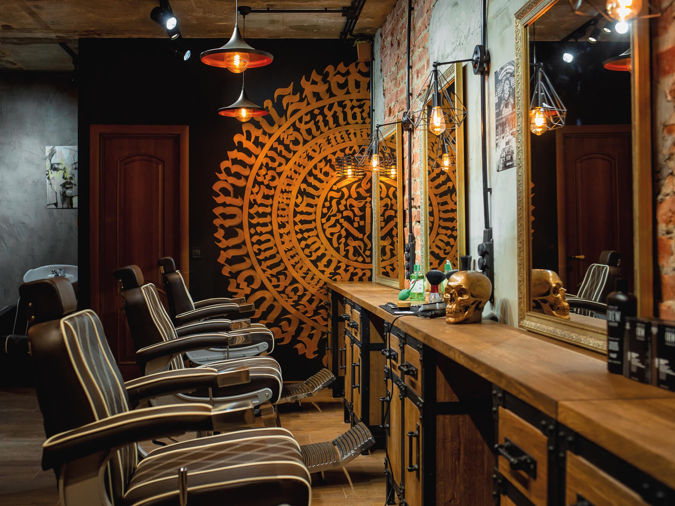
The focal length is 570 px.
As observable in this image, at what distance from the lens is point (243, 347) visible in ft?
12.9

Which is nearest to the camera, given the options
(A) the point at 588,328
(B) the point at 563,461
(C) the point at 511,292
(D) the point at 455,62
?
(B) the point at 563,461

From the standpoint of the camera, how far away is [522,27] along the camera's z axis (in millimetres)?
2238

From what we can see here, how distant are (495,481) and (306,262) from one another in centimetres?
411

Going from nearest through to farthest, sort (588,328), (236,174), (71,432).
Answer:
(71,432) → (588,328) → (236,174)

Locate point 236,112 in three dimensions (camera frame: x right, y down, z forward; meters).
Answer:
(-0.82, -1.14, 4.66)

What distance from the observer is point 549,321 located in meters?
2.01

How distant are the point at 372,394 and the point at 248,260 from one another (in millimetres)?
2401

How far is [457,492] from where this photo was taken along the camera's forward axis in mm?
2150

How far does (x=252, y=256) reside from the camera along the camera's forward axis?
18.0 ft

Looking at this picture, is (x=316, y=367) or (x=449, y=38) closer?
(x=449, y=38)

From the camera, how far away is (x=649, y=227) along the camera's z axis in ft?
4.86

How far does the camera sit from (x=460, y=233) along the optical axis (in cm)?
300

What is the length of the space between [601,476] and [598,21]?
134 cm

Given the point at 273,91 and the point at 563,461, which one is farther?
the point at 273,91

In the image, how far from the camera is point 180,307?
3985 millimetres

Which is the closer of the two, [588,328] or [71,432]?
[71,432]

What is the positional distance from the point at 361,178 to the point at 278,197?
2.71 feet

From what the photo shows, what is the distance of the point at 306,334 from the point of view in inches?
218

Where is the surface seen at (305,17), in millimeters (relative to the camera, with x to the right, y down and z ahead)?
(-275, -2054, 5002)

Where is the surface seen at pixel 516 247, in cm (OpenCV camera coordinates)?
(73, -2, 233)

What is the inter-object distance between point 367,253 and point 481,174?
9.48 ft

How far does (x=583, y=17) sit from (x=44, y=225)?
21.8ft
